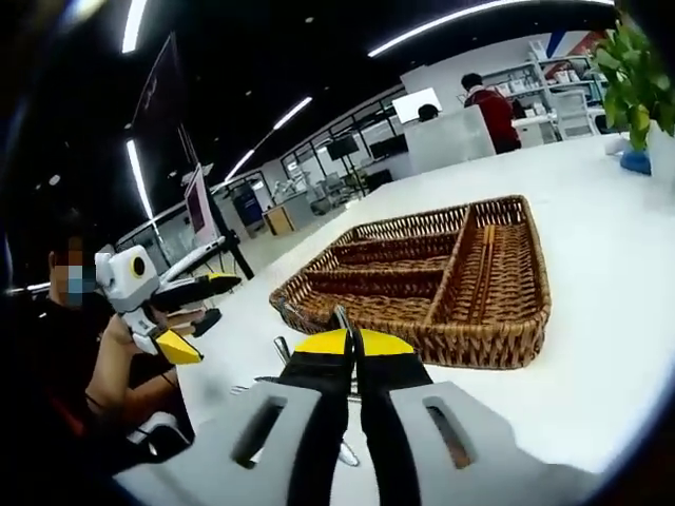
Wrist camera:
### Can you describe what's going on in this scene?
A gripper is reaching over a white table that holds a divided woven basket and some metal cutlery. Someone sits at the left beside another gripper device, and there are people and desks further back. The room looks like an open office with a dark ceiling and long strip lights.

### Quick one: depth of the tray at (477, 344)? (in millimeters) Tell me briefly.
Roughly 127 mm from the viewpoint.

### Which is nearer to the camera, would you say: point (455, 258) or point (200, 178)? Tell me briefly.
Point (455, 258) is nearer the lens.

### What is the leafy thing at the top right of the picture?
A green potted plant

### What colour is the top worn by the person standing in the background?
The person's top is dark red.

